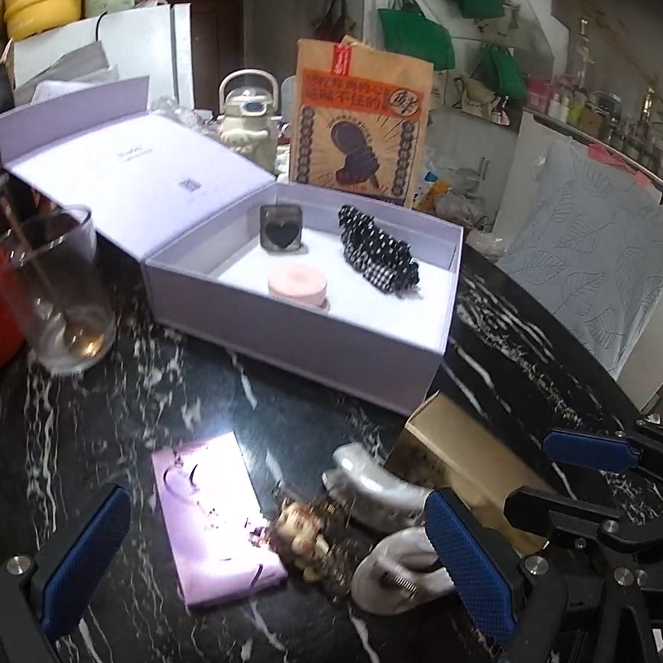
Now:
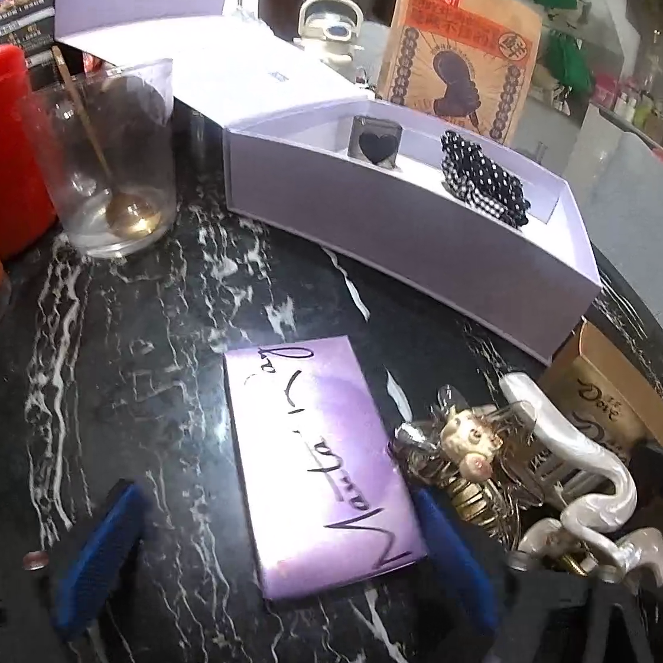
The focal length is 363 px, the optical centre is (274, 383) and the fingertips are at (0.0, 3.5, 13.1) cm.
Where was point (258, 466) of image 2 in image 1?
[175, 527]
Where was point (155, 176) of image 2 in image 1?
[93, 308]
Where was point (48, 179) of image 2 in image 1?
[16, 312]
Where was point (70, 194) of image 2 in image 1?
[34, 321]
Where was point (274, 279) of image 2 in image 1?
[188, 383]
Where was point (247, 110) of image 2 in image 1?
[161, 232]
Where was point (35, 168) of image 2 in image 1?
[4, 303]
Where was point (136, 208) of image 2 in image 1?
[84, 333]
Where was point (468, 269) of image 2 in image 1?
[332, 356]
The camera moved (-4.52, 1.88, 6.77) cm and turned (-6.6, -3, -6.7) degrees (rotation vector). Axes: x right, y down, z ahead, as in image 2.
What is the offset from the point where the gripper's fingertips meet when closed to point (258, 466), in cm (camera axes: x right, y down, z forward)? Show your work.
In image 1: (175, 527)
Lens distortion: too large to triangulate
Depth by eye ≈ 10.9 cm
Right of the camera = (x - centre x) · depth / focal length = (258 - 274) · 10.9 / 363 = -0.5 cm
Down from the camera = (y - centre y) · depth / focal length = (466 - 383) · 10.9 / 363 = 2.5 cm
From the fingertips = (right, down, depth) - fingertips = (-0.5, 2.5, 10.9) - (0.0, 3.5, 13.1) = (-0.5, -1.0, -2.2) cm
Would the fingertips close on that exact spot? maybe
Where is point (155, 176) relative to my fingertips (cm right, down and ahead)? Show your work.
In image 1: (93, 308)
Lens distortion: too large to triangulate
Depth by eye ≈ 16.7 cm
Right of the camera ≈ -6.5 cm
Down from the camera ≈ -11.3 cm
From the fingertips = (right, down, depth) - fingertips = (-6.5, -11.3, 16.7) - (0.0, 3.5, 13.1) = (-6.5, -14.8, 3.6) cm
Would the fingertips close on that exact spot? no
